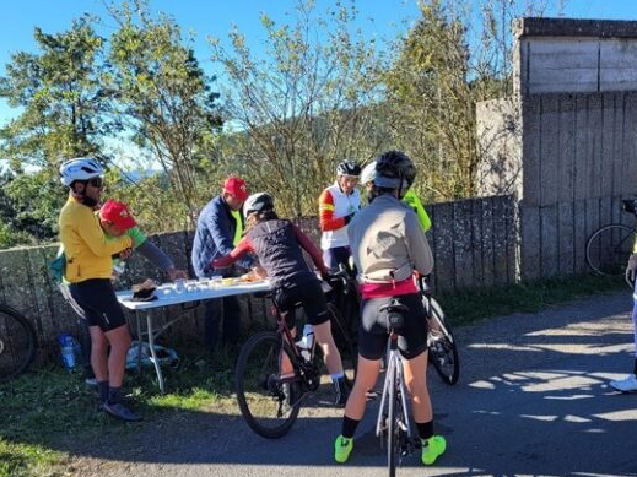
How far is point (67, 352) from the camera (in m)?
6.523
